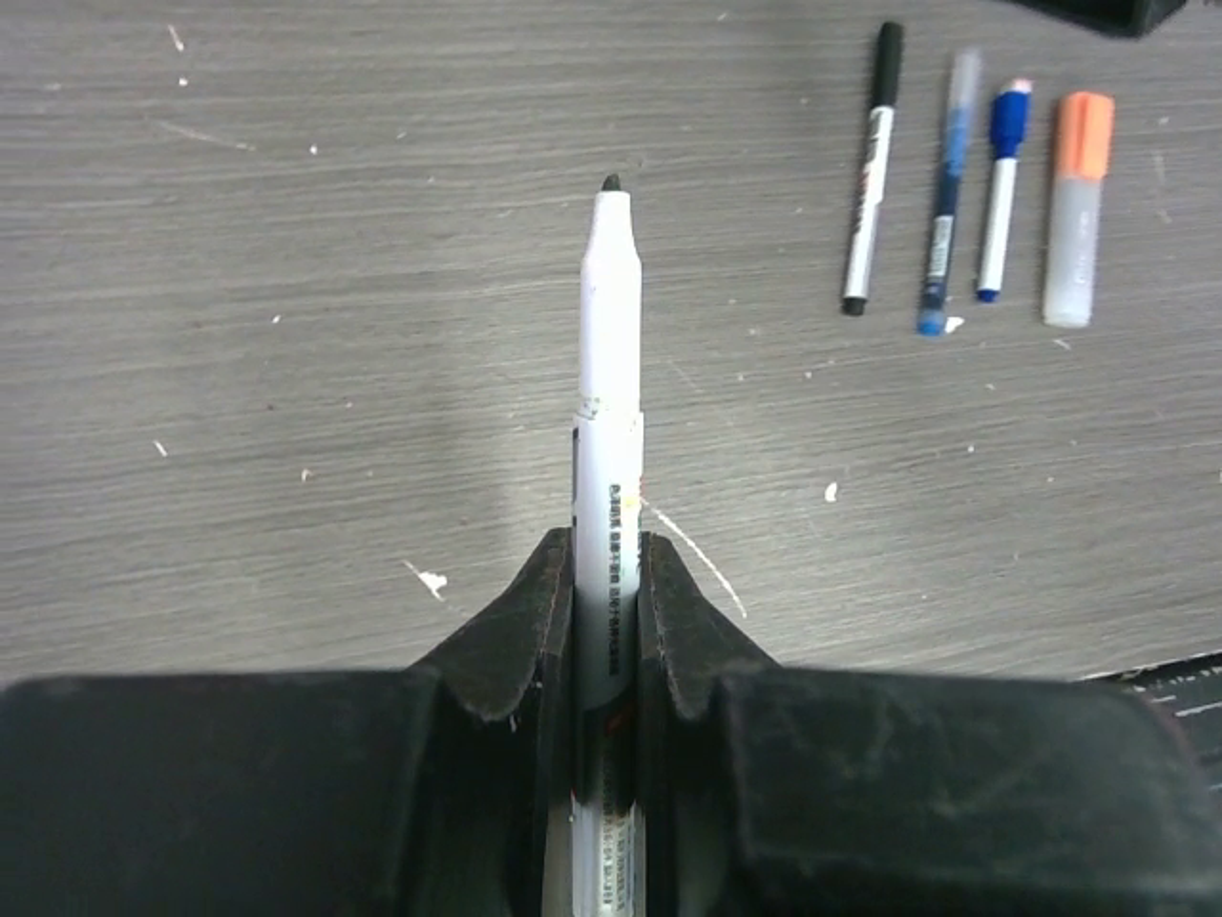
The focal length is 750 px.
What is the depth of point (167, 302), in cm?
30.1
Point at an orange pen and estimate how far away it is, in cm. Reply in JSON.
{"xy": [1089, 113], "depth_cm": 36.8}
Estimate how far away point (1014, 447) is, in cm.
37.9
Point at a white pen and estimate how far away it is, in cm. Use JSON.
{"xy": [608, 425], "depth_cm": 10.2}
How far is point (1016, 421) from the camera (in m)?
0.379
